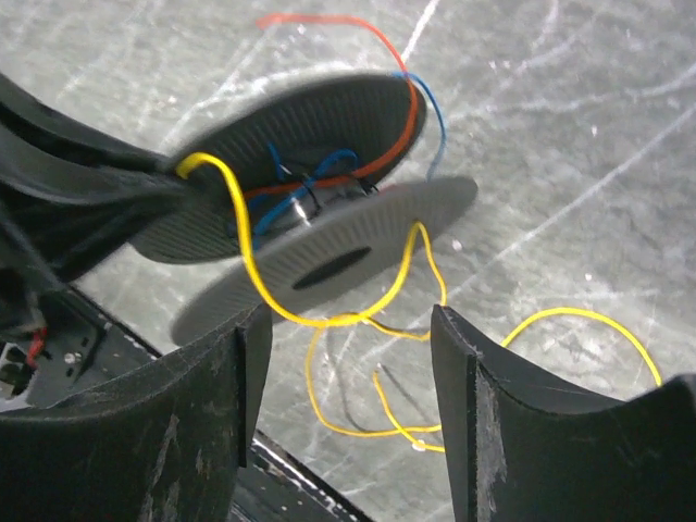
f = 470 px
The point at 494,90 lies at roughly 0.364 m from the camera.
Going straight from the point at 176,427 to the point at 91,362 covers 0.464 m.
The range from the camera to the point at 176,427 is 0.079 m.
